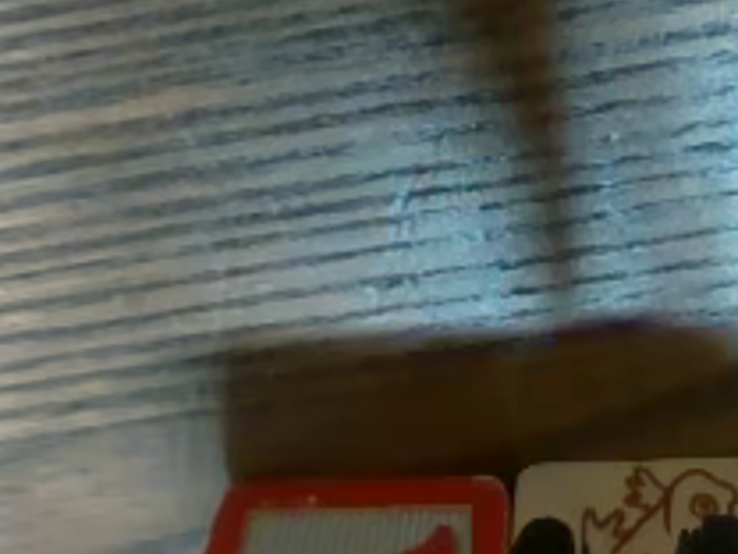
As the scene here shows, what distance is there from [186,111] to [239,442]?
3.9 centimetres

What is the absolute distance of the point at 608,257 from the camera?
0.335 feet

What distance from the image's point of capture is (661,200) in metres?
0.10

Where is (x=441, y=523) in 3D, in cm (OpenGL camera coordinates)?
(0.8, -2.4, -11.8)

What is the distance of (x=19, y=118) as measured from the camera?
0.335 ft

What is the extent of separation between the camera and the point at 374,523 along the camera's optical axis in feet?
0.39

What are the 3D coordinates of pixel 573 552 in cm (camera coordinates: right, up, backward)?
(1.5, -2.1, -8.7)

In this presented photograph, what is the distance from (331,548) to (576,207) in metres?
0.04

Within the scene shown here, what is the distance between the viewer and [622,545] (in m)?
0.11

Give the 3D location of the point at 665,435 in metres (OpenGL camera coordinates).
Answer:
(0.030, -0.016, -0.115)

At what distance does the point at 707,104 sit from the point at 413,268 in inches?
1.21

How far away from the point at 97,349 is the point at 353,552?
0.03 m

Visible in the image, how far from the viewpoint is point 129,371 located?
0.12 metres

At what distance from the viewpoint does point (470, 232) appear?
103 mm

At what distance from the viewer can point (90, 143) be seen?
0.337 ft

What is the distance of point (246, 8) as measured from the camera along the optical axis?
0.302 ft
